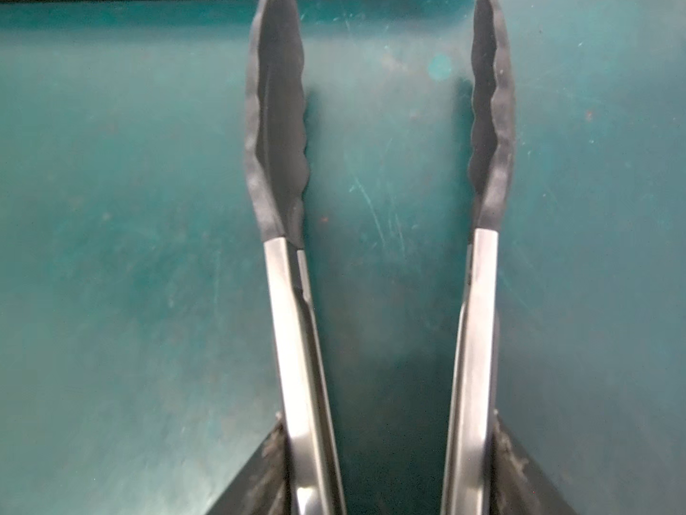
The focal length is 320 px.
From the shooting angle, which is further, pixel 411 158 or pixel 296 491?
pixel 411 158

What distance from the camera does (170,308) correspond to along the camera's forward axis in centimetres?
12.2

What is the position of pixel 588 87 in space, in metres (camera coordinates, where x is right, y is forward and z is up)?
(0.106, 0.125, 0.069)

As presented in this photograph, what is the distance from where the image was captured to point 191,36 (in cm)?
16.0

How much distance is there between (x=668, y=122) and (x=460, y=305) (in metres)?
0.12

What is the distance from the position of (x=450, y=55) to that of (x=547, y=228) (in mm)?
85

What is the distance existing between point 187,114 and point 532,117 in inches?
5.72

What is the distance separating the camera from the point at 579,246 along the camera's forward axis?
4.20 inches

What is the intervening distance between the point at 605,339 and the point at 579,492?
0.04 metres

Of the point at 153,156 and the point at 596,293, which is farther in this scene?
the point at 153,156

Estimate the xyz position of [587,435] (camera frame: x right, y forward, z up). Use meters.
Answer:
(0.075, 0.090, -0.051)

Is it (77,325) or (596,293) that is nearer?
(596,293)

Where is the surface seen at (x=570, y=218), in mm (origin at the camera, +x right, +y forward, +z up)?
(85, 110, 14)

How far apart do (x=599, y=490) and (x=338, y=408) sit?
80 mm

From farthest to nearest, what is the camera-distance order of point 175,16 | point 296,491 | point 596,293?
point 175,16 → point 596,293 → point 296,491

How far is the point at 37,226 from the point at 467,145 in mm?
167

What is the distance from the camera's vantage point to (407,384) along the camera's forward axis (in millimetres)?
103

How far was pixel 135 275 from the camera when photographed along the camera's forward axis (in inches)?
5.00

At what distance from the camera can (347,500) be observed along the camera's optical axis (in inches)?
3.81

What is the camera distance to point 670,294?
0.320 feet

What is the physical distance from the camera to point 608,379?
0.306 ft

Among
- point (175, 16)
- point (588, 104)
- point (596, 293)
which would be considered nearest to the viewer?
point (596, 293)

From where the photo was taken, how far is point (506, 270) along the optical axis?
108 millimetres
